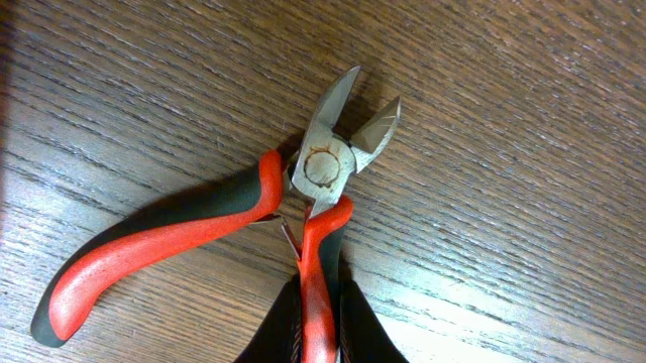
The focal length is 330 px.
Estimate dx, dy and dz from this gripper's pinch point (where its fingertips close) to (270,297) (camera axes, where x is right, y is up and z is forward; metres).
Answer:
(-0.015, 0.000, 0.001)

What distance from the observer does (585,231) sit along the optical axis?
0.087 metres

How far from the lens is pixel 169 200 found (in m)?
0.086

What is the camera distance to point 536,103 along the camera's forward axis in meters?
0.075

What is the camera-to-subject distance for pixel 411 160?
0.263 ft

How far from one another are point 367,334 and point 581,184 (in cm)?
6.6

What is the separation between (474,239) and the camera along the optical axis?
3.46 inches

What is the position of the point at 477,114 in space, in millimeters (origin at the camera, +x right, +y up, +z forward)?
(36, 16, 76)

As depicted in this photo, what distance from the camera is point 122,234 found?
81 mm

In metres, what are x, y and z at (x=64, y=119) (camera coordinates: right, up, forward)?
(-0.063, 0.015, 0.078)

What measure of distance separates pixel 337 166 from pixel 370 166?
0.037 feet

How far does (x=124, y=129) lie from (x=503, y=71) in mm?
89

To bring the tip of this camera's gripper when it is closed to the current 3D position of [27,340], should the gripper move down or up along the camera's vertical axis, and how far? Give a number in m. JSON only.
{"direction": "down", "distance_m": 0.017}

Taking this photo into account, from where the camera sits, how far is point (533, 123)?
76mm

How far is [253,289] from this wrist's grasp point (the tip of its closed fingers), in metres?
0.020

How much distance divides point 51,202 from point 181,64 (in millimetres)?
53

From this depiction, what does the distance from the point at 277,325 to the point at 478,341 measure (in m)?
0.070

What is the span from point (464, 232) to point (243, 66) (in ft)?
0.228

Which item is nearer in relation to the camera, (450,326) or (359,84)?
(359,84)

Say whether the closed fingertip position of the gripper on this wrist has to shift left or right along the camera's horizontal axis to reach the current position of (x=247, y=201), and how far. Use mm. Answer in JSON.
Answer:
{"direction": "left", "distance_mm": 17}

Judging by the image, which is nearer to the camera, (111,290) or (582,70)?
(582,70)

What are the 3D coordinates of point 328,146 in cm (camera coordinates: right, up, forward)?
(0.1, 0.8, 7.2)

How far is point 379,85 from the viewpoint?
0.243 feet

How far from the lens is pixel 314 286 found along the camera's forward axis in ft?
0.264
